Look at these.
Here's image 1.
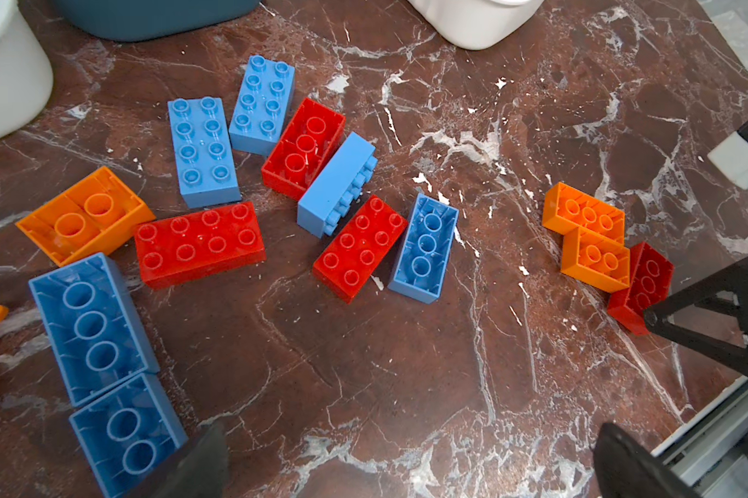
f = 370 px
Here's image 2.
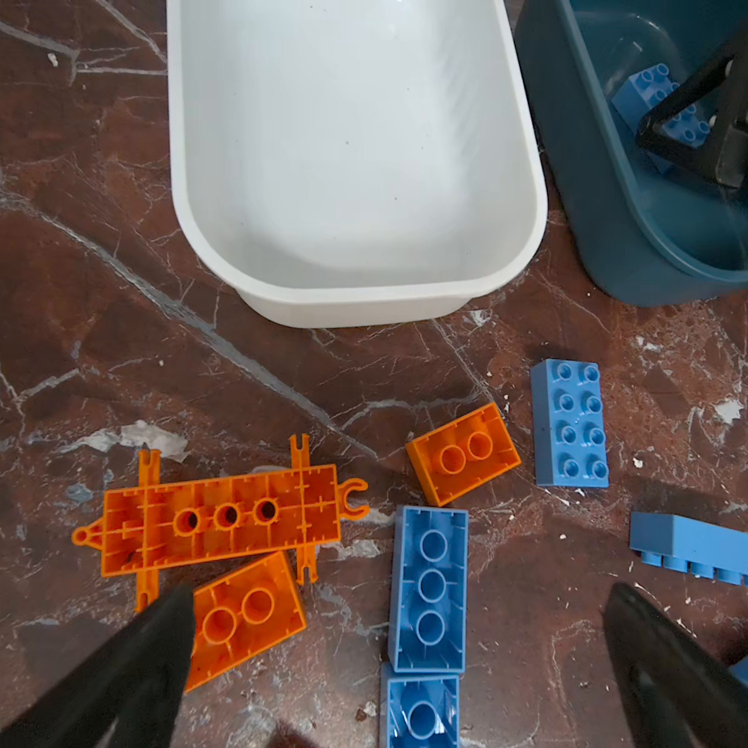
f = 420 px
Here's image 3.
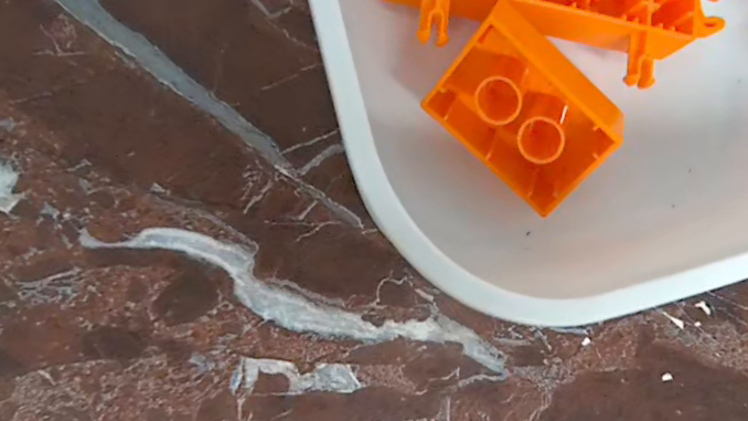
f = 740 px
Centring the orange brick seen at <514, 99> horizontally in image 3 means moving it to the left.
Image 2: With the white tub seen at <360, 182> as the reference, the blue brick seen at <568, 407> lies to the right in the picture.
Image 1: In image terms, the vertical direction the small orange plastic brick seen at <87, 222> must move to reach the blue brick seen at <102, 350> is down.
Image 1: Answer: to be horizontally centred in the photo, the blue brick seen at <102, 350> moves right.
